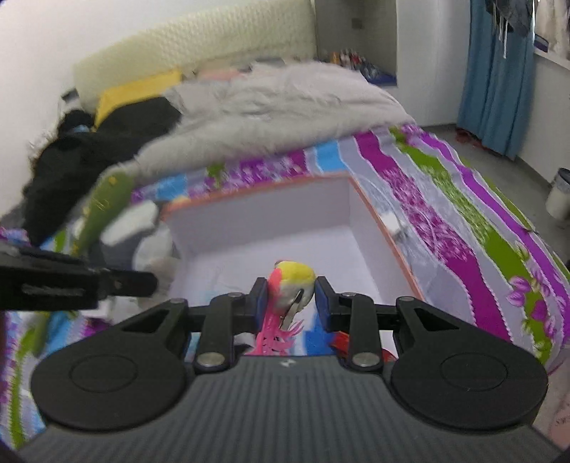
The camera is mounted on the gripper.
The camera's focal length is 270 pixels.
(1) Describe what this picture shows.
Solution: A black gripper reaches over an open white box on a bed with a colorful patterned cover, with rumpled bedding and dark clothing behind it.
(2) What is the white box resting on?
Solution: A bed with a patterned cover
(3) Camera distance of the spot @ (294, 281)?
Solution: about 0.144m
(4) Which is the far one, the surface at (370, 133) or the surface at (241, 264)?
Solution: the surface at (370, 133)
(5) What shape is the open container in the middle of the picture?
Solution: Rectangular
